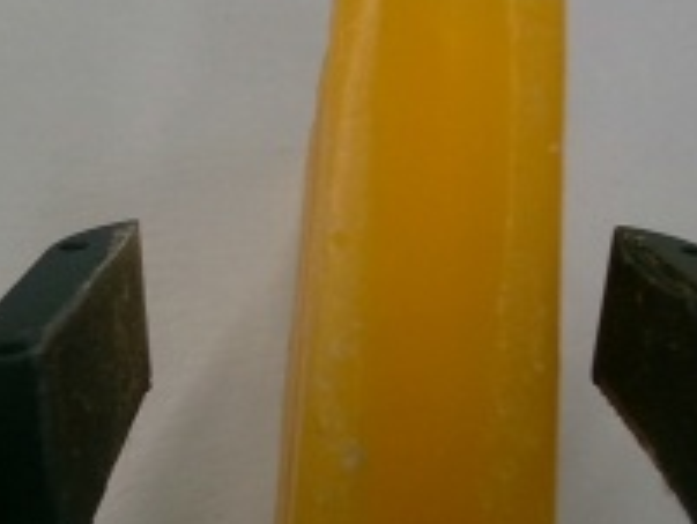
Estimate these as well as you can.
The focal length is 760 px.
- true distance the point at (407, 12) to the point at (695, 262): 5 centimetres
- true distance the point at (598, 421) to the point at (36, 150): 13 centimetres
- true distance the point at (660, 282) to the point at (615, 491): 7 centimetres
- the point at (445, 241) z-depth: 9 centimetres
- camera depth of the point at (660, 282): 9 centimetres
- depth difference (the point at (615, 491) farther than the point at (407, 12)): 6 centimetres
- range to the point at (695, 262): 10 centimetres
